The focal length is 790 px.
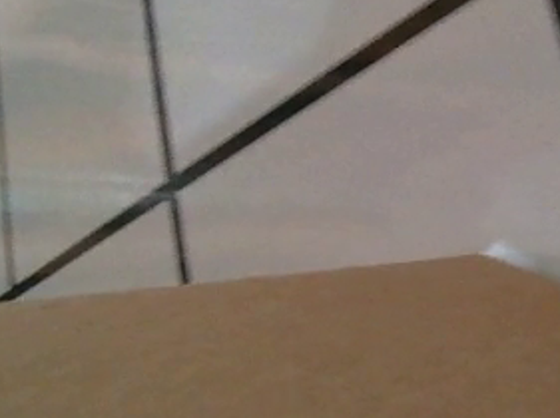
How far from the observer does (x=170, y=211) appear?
0.172m

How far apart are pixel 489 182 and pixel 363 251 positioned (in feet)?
0.089

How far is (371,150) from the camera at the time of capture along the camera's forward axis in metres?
0.121

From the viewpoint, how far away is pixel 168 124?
0.568 feet

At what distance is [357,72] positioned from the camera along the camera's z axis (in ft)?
0.405

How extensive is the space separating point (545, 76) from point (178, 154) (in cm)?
9.3

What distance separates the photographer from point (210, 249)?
6.24 inches

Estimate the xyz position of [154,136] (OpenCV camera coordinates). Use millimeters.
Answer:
(-27, -16, 178)

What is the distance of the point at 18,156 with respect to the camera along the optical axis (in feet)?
0.812

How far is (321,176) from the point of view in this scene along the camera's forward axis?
13.0 cm

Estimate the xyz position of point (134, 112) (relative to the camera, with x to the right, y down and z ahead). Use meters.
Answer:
(-0.032, -0.022, 0.186)

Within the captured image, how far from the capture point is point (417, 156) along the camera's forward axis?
0.112m

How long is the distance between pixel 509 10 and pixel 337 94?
36 millimetres

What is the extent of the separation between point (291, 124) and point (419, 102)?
0.031 metres

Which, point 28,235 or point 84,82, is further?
point 28,235

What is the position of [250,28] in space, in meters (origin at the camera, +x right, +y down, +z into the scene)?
(-0.005, -0.034, 0.149)

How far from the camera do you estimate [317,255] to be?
0.131 m

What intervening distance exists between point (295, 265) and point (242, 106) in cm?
3.4

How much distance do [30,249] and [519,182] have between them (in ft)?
0.566
